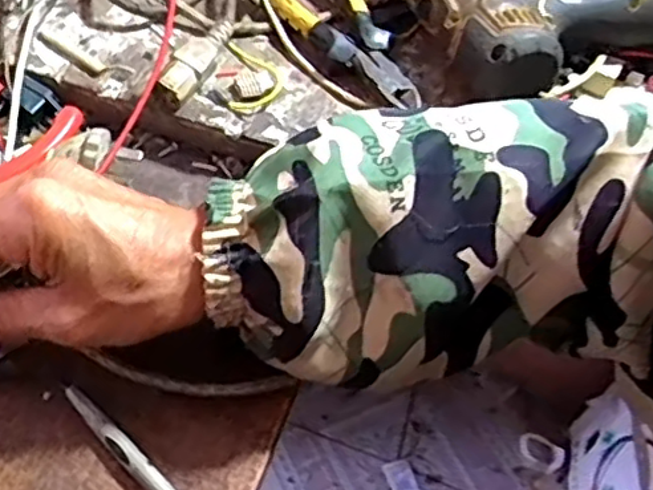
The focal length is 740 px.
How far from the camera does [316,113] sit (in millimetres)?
431

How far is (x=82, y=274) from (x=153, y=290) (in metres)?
0.029

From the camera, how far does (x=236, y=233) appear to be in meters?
0.309

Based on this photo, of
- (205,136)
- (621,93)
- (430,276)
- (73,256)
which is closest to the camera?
(73,256)

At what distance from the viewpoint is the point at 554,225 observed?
336 mm

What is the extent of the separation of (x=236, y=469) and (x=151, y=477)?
3.9cm

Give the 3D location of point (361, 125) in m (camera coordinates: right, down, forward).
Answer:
(0.015, -0.053, 0.332)

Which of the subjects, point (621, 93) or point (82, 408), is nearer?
point (82, 408)

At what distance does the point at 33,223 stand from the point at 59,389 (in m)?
0.102

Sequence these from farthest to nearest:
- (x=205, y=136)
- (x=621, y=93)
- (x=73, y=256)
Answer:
(x=621, y=93)
(x=205, y=136)
(x=73, y=256)

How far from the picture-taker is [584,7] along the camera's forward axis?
17.02 inches

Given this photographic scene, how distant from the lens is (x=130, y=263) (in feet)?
0.971

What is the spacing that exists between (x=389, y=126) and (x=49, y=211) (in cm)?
15.2

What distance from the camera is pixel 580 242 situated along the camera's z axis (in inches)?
13.15

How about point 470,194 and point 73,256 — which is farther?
point 470,194

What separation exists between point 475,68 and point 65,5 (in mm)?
264

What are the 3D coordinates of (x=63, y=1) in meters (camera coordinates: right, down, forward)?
(-0.174, -0.161, 0.463)

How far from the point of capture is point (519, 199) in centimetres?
31.4

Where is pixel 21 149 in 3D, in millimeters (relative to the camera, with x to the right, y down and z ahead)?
(-178, -55, 411)

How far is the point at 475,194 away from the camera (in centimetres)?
32.0

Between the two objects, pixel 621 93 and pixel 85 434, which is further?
pixel 621 93

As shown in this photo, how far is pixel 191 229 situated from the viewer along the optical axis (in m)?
0.312

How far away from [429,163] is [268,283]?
0.082 meters
